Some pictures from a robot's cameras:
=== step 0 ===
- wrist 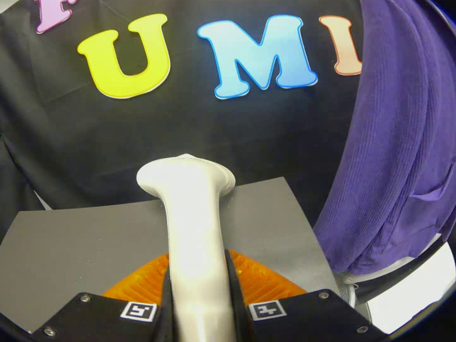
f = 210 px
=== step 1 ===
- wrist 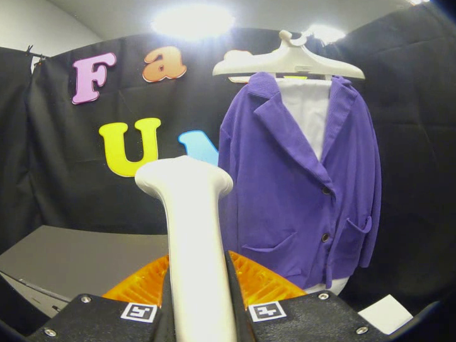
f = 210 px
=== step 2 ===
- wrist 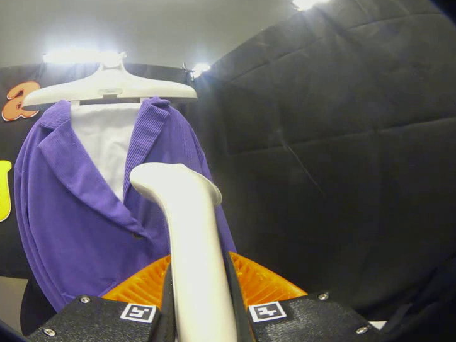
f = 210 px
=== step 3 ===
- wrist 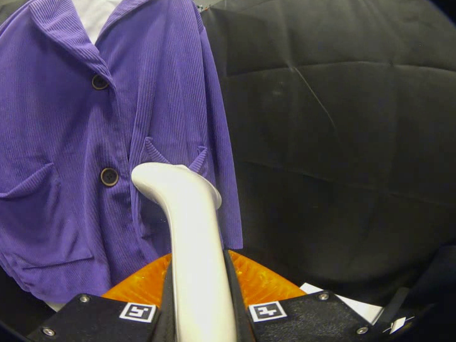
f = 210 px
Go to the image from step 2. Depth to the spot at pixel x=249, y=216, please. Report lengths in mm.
826mm.
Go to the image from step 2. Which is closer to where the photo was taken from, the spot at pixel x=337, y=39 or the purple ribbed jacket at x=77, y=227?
The purple ribbed jacket at x=77, y=227 is closer.
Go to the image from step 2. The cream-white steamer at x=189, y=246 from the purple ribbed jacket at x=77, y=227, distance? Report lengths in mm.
It's about 240mm.
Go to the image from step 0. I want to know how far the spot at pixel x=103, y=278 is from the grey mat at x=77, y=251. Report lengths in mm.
I get 66mm.
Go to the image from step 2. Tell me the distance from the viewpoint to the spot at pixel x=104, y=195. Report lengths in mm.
Maybe 261mm.
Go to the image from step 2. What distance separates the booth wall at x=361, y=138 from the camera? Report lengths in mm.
It's about 480mm away.
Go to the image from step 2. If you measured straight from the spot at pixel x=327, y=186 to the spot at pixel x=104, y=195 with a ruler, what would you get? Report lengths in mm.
They're about 573mm apart.
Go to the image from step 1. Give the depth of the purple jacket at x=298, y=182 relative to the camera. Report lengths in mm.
Close to 386mm.
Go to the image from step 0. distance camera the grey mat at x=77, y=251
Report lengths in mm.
198mm from the camera.
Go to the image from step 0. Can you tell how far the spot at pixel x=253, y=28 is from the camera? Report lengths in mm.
Estimated at 496mm.
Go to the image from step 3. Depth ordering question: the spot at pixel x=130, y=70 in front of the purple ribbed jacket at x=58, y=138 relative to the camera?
Nope
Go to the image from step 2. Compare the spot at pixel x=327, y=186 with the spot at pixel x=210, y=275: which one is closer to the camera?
The closer one is the spot at pixel x=210, y=275.
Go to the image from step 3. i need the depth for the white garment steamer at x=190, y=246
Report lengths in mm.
Somewhere near 115mm.
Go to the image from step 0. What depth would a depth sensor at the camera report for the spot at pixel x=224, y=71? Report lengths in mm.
The spot at pixel x=224, y=71 sits about 566mm away.
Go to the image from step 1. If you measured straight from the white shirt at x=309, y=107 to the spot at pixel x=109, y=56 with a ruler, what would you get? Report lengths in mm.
Roughly 998mm.
